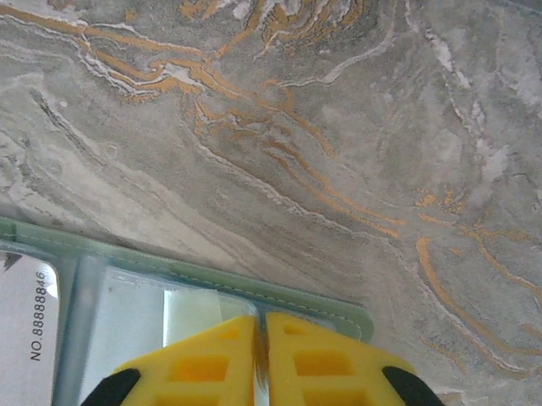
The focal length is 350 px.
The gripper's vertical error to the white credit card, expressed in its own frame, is 0.009 m up.
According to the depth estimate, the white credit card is 0.090 m from the camera.
